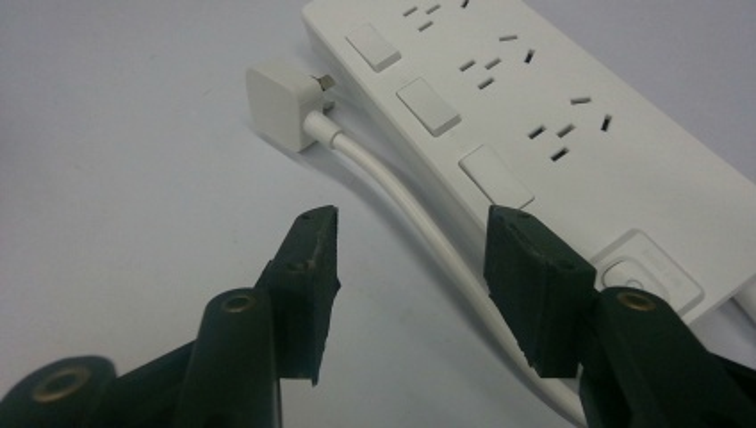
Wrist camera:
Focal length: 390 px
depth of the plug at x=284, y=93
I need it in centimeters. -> 17.0 centimeters
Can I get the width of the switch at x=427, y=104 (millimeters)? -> 13 millimeters
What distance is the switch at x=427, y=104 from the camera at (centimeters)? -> 16.6 centimeters
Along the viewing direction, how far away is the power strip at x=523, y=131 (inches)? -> 6.1 inches
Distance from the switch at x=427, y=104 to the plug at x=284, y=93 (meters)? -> 0.063 meters
